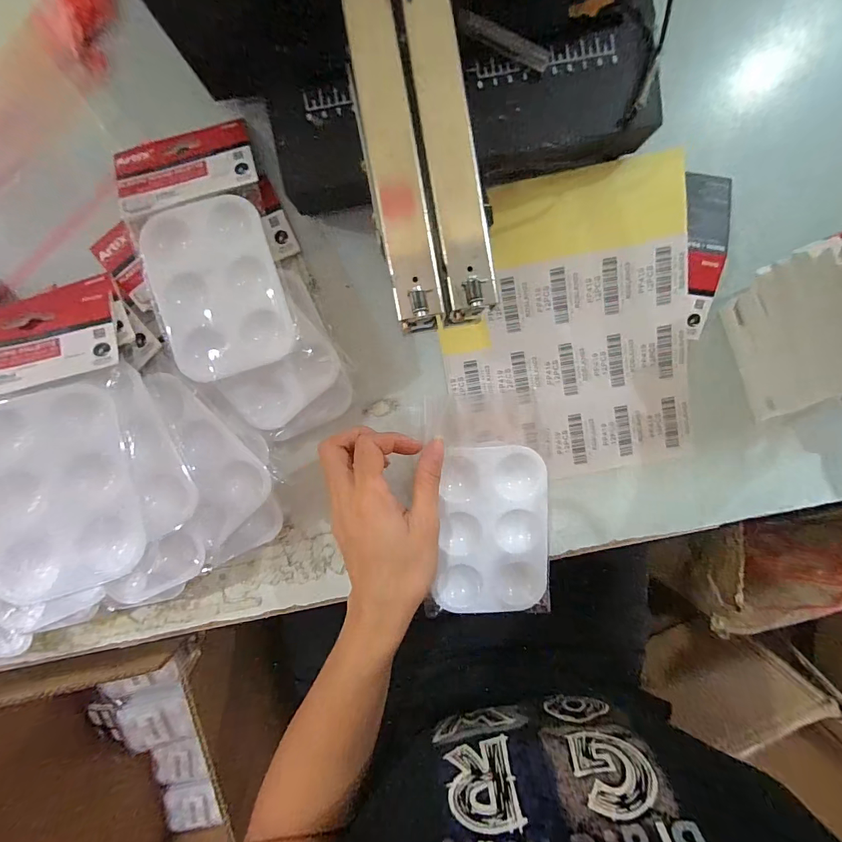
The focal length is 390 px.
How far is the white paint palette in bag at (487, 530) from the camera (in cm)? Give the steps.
Edge pixels: (487, 445), (487, 614)
Actual size ≈ 12.4 cm
Size in pixels = 614 - 445 = 169 px
Depth = focal length * actual size / size in pixels = 390 * 12.4 / 169 = 28.6 cm
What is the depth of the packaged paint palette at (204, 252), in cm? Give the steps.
Edge pixels: (176, 135), (239, 374)
Actual size ≈ 17.7 cm
Size in pixels = sqrt((239 - 176)^2 + (374 - 135)^2) = 247 px
Depth = focal length * actual size / size in pixels = 390 * 17.7 / 247 = 27.9 cm
